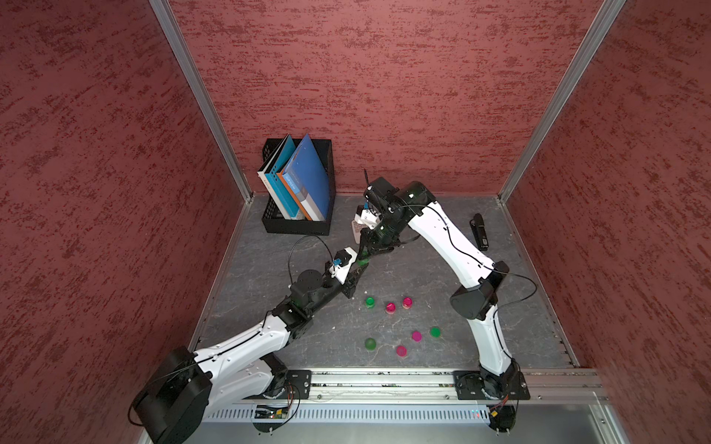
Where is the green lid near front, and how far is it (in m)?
(370, 343), 0.826 m
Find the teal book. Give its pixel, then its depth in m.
(273, 178), 0.888 m
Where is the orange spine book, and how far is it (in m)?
(307, 217), 1.020 m
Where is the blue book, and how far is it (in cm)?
(305, 172), 92.4 cm
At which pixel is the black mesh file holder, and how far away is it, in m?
(274, 221), 1.097 m
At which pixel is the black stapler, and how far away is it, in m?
(477, 224), 1.101 m
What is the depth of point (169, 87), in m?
0.77
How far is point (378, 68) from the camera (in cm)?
83.9
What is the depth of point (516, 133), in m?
1.02
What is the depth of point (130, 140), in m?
0.64
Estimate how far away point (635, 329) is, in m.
0.66
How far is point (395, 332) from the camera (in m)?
0.85
